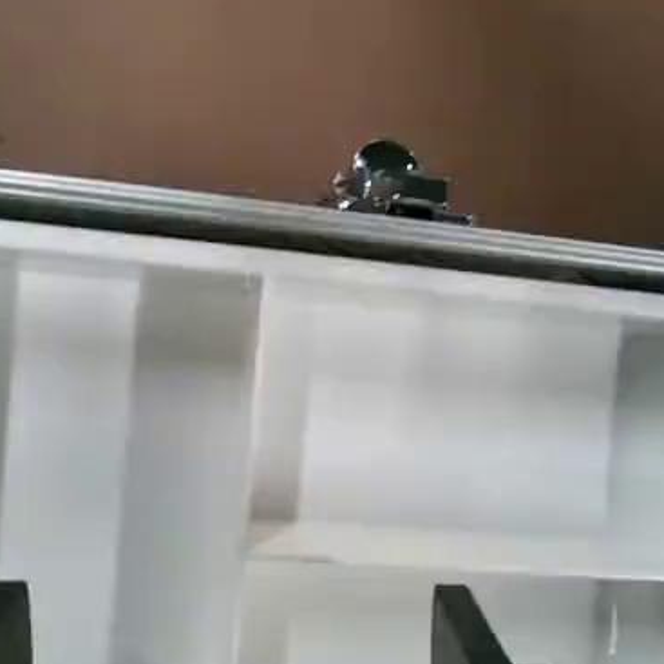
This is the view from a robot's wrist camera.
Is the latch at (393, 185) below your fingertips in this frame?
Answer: No.
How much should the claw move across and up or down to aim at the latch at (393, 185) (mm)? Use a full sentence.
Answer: The lateral and vertical move bringing the gripper in line with the latch at (393, 185) is 36 mm right and 92 mm up.
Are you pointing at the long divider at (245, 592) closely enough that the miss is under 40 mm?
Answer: yes
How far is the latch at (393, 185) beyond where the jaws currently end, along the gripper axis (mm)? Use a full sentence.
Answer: Moving straight along its axis, the tool tip reaches the level of the latch at (393, 185) after 22 mm.
